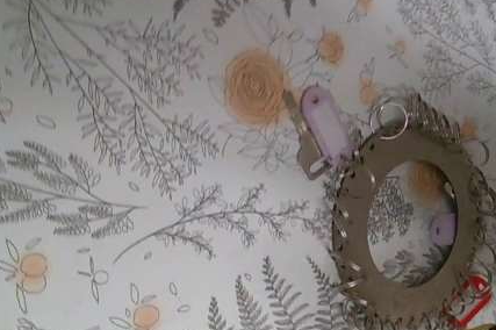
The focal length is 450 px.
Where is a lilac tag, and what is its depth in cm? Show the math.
Position in the image: (321, 113)
Edges: (309, 87), (344, 159)
Size in the image = sqrt((344 - 309)^2 + (159 - 87)^2) = 80 px
Real size: about 4.8 cm
Depth = focal length * real size / size in the image = 450 * 4.8 / 80 = 27.0 cm
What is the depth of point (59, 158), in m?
0.195
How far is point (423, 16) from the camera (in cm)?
30.1
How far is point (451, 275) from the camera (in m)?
0.325
